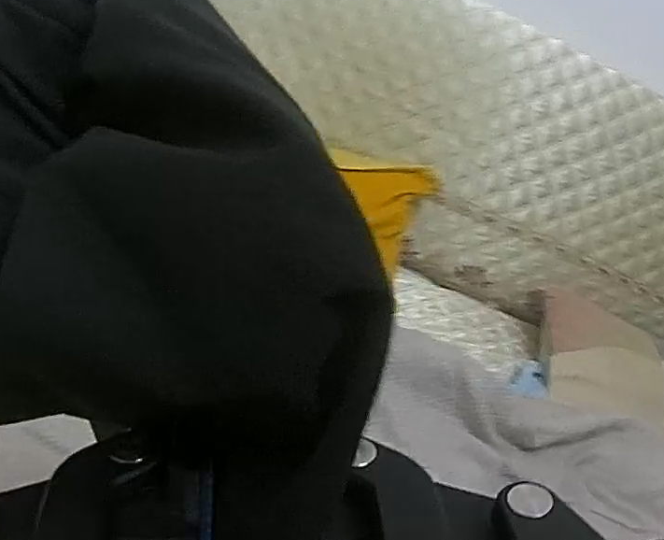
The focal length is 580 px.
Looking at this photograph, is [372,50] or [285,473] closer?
[285,473]

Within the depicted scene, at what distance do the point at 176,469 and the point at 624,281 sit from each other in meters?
1.17

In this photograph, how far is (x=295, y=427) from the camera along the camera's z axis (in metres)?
0.08

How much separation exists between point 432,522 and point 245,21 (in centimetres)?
103.0

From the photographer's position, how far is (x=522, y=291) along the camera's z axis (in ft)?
3.61

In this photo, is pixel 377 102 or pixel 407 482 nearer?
pixel 407 482

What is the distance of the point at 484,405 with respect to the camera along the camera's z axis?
62.2 centimetres

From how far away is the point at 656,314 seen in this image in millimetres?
1086

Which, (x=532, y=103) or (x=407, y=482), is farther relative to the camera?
(x=532, y=103)

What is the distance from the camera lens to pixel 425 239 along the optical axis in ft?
3.54

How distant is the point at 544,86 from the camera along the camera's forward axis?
3.174ft

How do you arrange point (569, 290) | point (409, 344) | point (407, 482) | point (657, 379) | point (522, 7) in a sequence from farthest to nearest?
1. point (569, 290)
2. point (522, 7)
3. point (657, 379)
4. point (409, 344)
5. point (407, 482)

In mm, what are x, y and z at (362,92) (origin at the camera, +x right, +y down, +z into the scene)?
(60, -312, 994)

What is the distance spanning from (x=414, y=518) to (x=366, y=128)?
0.99 m

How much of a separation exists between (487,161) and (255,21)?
496 mm

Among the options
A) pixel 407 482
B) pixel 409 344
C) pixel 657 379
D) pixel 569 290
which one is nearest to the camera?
pixel 407 482

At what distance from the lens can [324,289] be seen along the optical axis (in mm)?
82

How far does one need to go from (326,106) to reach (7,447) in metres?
0.79

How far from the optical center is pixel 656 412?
824mm

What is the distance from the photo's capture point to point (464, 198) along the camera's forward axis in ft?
3.44

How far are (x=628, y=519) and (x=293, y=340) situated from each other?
76.3 cm

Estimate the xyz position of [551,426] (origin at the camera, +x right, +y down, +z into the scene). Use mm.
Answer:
(276, 198, 663)

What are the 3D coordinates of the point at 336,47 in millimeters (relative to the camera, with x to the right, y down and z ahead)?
(15, -392, 969)
